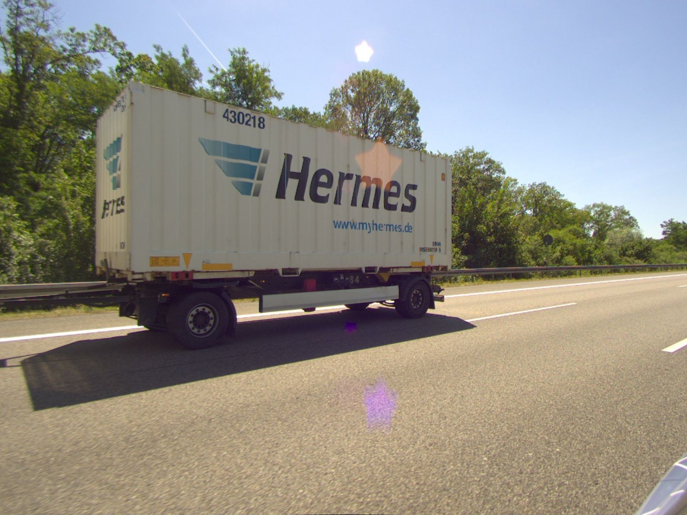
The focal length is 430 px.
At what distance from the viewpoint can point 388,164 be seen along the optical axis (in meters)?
9.27

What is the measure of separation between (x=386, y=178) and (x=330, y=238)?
1982 millimetres

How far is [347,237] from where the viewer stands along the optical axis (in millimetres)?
8533

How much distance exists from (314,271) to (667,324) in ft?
24.8

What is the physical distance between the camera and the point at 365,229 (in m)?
8.84

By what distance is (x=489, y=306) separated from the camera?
39.1ft

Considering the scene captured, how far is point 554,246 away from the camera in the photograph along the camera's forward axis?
36.5 m

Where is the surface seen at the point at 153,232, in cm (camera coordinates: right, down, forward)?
(-321, -41, 719)

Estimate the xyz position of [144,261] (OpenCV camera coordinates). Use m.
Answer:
(-3.37, 0.07, 7.26)

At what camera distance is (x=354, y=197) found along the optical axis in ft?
28.1

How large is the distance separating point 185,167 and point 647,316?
1058 cm

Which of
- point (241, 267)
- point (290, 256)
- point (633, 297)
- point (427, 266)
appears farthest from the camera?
point (633, 297)

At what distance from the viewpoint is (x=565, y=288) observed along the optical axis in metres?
18.5

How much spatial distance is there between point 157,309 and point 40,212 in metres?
3.00

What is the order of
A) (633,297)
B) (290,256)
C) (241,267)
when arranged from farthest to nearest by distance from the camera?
1. (633,297)
2. (290,256)
3. (241,267)

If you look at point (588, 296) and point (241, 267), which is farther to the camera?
point (588, 296)

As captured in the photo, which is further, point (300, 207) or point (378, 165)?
point (378, 165)

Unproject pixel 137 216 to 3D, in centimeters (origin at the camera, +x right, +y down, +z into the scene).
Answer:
(-387, -75, 800)

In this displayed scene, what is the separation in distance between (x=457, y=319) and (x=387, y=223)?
260 centimetres

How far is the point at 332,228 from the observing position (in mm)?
8301

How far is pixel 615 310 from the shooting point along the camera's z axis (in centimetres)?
1108

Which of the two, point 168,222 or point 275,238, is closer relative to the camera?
point 168,222

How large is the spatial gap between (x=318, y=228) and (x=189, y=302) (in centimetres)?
262
